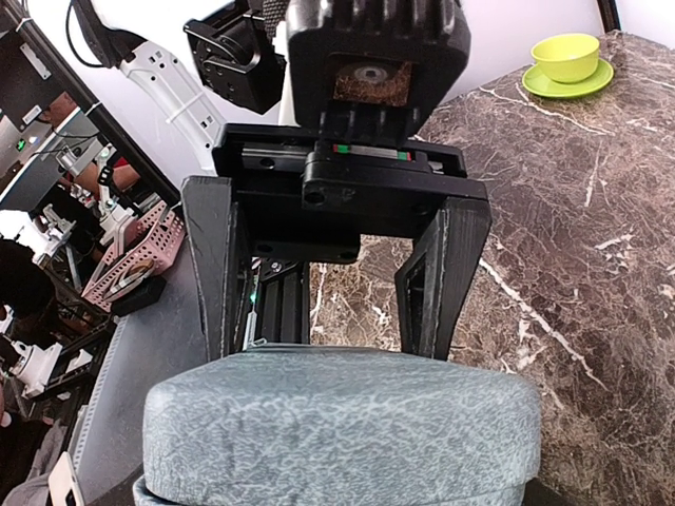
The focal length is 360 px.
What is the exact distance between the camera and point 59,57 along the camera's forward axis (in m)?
0.504

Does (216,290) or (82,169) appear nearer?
(216,290)

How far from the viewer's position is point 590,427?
180 mm

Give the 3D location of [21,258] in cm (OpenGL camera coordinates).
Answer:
(-238.5, -3.9, -212.4)

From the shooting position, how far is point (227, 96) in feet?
0.737

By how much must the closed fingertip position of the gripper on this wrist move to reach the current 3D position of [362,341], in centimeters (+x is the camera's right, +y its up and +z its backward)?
(3.3, -3.3, -25.0)

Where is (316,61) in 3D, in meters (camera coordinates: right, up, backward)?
(-0.002, 0.043, -0.073)

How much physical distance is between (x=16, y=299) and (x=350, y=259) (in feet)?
9.231

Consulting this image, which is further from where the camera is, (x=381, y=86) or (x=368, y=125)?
(x=368, y=125)

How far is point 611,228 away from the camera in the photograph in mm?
263

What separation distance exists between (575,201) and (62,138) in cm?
98.9

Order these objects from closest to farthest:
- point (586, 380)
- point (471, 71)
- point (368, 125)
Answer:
1. point (368, 125)
2. point (586, 380)
3. point (471, 71)

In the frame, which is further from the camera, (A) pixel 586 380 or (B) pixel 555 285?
(B) pixel 555 285

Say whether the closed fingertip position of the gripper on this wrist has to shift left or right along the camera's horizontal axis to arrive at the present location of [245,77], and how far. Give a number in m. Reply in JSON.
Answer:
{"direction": "left", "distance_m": 0.049}

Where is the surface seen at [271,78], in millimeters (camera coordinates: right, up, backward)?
(-35, 109, -205)

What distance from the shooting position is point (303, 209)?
13.9 cm

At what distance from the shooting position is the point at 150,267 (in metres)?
0.644

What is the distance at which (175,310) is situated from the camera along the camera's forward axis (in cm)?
58.4

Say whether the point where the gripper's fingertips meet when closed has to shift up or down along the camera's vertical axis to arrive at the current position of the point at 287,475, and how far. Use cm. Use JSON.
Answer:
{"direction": "up", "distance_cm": 2.2}

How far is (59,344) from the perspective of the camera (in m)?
0.758

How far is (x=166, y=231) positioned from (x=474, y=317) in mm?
638

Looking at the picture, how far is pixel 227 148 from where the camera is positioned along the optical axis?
13.2 centimetres

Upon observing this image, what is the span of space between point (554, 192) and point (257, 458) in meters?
0.391

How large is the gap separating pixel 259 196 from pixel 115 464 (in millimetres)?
494

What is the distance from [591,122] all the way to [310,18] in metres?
0.469

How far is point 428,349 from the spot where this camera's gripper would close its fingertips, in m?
0.047

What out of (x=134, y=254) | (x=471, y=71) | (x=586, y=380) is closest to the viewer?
(x=586, y=380)
